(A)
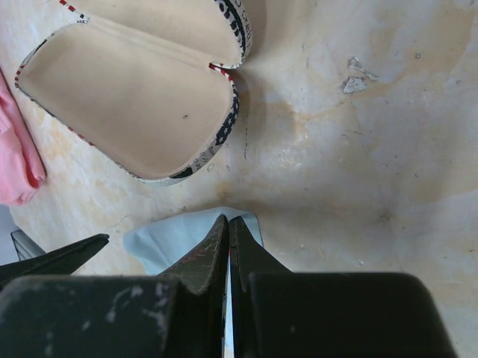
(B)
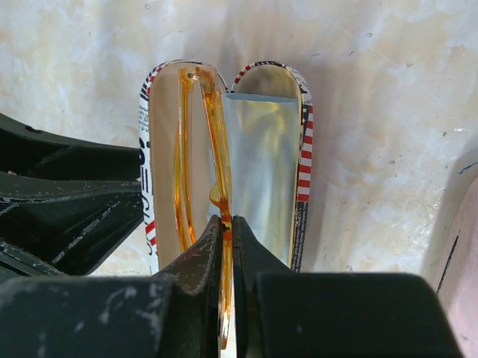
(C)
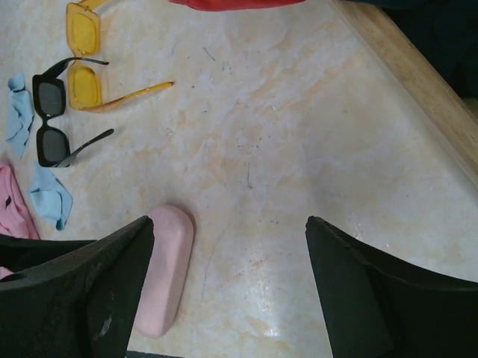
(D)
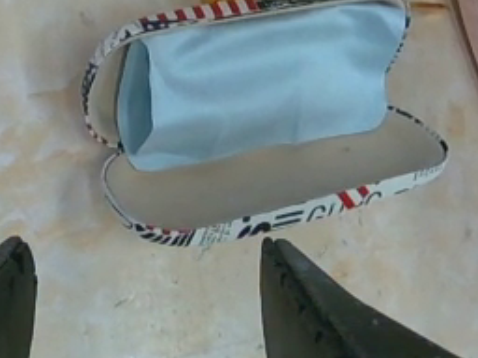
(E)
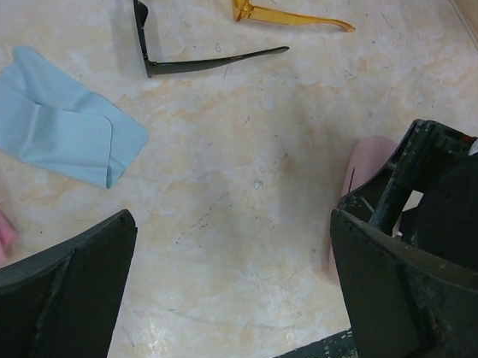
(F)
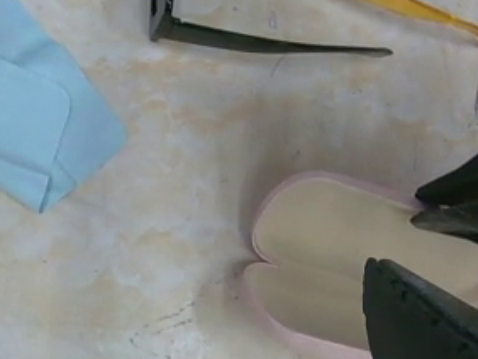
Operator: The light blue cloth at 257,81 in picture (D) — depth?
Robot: 0.318 meters.
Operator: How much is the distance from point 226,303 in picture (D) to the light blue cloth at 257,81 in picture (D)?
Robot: 0.099 meters.
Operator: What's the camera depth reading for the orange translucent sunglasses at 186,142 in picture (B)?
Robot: 0.153 meters.
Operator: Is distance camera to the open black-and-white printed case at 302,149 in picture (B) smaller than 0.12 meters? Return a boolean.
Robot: False
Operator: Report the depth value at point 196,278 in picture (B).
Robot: 0.073 meters.
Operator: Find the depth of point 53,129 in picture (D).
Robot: 0.302 meters.
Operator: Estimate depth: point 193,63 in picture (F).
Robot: 0.365 meters.
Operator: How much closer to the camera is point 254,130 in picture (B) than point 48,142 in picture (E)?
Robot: 0.110 meters.
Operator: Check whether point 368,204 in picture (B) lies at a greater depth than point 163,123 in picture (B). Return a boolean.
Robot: True
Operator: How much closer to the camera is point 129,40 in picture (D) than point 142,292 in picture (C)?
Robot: 0.057 meters.
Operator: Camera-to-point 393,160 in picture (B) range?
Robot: 0.166 meters.
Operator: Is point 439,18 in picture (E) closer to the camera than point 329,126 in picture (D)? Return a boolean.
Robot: False
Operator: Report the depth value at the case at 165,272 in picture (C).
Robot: 0.313 meters.
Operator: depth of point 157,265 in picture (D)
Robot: 0.315 meters.
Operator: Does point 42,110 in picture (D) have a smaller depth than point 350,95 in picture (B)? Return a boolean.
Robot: False
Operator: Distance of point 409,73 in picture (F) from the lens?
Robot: 0.433 meters.
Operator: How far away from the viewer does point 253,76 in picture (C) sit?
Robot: 0.286 meters.
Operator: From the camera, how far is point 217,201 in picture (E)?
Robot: 0.319 meters.
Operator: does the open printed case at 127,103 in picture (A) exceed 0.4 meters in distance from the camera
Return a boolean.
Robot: False
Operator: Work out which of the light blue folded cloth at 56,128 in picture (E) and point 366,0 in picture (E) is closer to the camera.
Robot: The light blue folded cloth at 56,128 in picture (E).
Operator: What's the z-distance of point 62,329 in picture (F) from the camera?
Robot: 0.308 meters.
